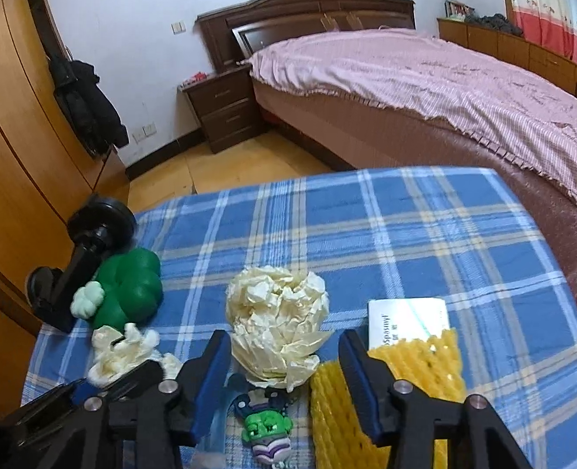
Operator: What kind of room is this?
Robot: a bedroom
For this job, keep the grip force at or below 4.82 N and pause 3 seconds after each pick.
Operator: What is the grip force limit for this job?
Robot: 4.82 N
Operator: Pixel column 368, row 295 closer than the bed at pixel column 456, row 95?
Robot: yep
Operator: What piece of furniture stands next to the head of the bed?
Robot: A dark brown nightstand is next to the head of the bed.
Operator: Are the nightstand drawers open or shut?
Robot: shut
